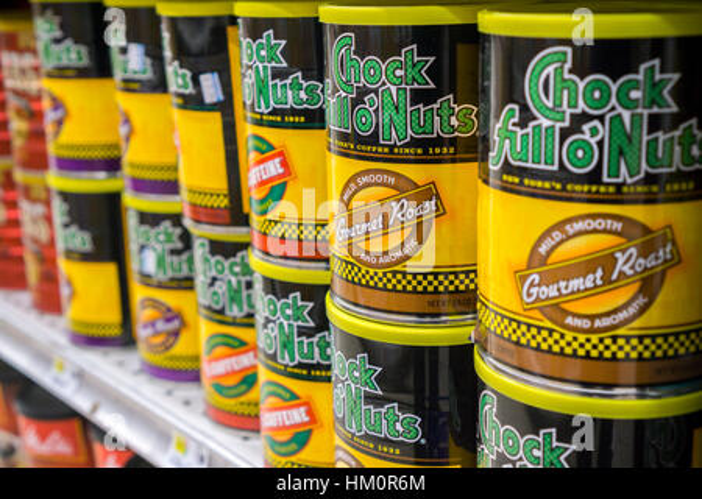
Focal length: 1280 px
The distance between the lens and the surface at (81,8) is 100.2 cm.
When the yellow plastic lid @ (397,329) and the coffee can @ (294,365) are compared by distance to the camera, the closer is the yellow plastic lid.
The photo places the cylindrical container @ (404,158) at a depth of 66.9 cm.
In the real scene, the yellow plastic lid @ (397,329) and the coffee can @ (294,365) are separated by 14.2 cm, point to point.
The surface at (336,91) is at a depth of 69.4 cm.
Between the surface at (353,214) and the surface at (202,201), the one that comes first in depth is the surface at (353,214).
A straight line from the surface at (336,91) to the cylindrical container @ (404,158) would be 5.8 cm long.
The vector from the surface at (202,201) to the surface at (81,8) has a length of 21.6 cm.
